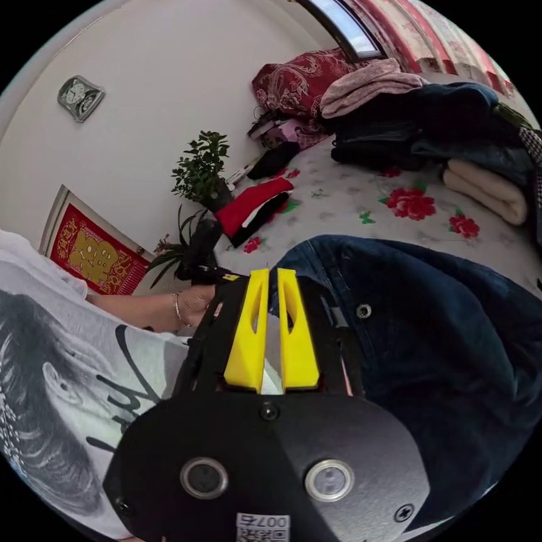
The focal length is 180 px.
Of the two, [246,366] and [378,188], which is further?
[378,188]

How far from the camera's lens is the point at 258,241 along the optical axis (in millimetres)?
594

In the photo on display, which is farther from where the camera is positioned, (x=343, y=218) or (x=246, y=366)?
(x=343, y=218)

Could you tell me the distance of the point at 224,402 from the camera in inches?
1.76

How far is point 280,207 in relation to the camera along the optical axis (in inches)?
24.94

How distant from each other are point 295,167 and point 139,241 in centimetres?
112.5

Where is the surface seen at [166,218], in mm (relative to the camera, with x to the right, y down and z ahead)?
(-725, -371, 1073)

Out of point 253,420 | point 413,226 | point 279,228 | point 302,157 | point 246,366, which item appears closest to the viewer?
point 253,420

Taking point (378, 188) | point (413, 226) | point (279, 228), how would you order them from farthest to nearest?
point (279, 228) > point (378, 188) > point (413, 226)

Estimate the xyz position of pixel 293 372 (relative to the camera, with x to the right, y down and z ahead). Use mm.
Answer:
(9, 39, 60)

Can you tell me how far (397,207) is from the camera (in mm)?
363

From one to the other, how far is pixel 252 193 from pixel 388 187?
1.548 feet

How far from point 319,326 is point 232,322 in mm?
41

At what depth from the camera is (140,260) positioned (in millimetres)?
1159

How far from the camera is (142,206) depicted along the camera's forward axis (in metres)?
0.944

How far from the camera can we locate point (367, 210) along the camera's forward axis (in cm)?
41.3

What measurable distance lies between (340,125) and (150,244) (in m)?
1.315

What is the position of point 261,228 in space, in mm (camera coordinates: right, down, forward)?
(-34, -156, 629)

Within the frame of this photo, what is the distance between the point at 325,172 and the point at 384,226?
1.238ft

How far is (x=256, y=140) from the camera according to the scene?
1.042 metres

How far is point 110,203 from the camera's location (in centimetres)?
80.5

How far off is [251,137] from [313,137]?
1.504 ft

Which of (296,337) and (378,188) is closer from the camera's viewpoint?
(296,337)
